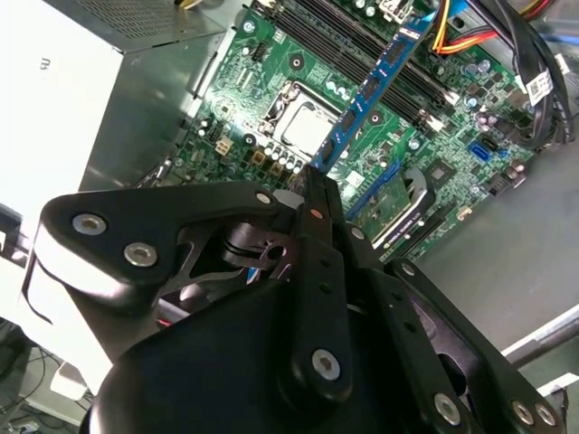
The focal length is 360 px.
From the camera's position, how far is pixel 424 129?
26.6 cm

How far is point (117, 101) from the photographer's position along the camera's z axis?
6.59 inches

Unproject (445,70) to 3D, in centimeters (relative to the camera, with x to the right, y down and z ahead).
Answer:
(11.4, -10.4, 25.7)

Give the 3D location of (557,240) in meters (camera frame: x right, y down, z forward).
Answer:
(0.170, 0.016, 0.223)

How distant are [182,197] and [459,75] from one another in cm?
24.3

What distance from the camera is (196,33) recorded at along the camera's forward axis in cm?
22.7

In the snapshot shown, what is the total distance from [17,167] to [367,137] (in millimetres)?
235

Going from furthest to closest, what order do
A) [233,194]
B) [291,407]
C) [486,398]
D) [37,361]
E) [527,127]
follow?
[37,361]
[527,127]
[233,194]
[486,398]
[291,407]

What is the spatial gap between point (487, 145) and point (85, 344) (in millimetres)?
289

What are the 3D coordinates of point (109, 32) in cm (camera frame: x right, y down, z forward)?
(-7.7, -7.9, 15.4)

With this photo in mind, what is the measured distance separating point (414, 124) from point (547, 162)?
10.1 cm

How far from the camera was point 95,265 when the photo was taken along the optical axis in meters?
0.066

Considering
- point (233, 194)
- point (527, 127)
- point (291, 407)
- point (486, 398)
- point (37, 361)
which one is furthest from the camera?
point (37, 361)

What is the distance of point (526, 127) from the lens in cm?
26.6

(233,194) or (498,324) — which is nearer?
(233,194)

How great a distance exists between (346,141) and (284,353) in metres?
0.117

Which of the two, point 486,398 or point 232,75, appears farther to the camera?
point 232,75

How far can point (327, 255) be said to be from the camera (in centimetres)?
9.7

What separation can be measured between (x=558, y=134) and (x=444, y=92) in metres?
0.077

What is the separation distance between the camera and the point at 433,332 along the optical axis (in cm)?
10.5

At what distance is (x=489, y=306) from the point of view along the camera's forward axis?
0.794ft

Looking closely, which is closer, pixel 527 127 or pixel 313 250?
pixel 313 250

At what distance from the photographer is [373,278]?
0.098 meters
